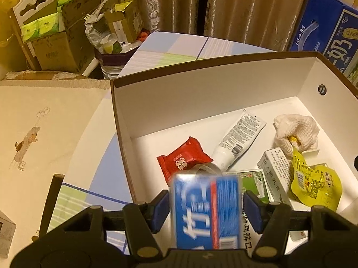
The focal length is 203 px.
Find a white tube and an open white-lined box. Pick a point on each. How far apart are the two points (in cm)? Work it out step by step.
White tube: pixel (237, 138), depth ≈ 30.0 cm
Open white-lined box: pixel (201, 92), depth ≈ 27.5 cm
Offset in the image plane ≈ 8.3 cm
Depth offset = 30.0 - 27.5 = 2.5 cm
Total distance = √(offset in the image plane² + depth offset²) = √(8.3² + 2.5²) = 8.7 cm
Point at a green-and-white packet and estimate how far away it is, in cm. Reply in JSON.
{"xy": [253, 181], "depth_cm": 24.4}
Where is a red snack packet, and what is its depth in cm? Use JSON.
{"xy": [182, 159], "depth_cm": 25.3}
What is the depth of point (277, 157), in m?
0.26
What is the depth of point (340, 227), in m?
0.07
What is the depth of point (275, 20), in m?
1.15
